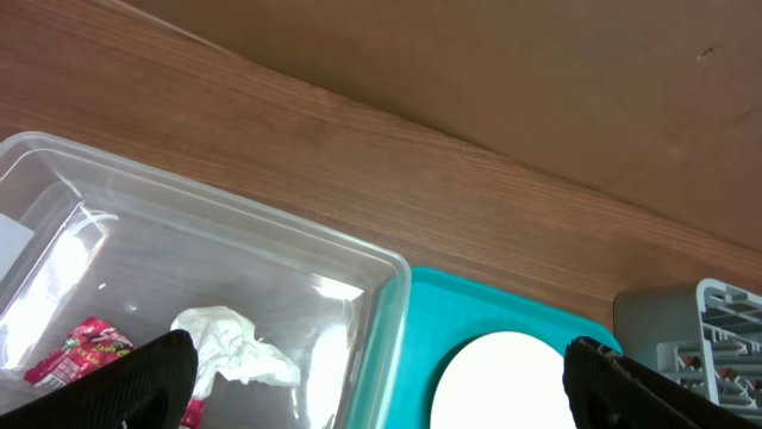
**The tissue at (x=232, y=346) left of the gripper? True or false?**
True.

**Is the plate at (x=500, y=381) at a distance of less than 60 cm from the tips of the gripper fingers? True or false?**
True.

**Along the direction of approach, how far does the tissue at (x=232, y=346) lie ahead of the tips in centimeters? No need to be exact.**
Still 17 cm.

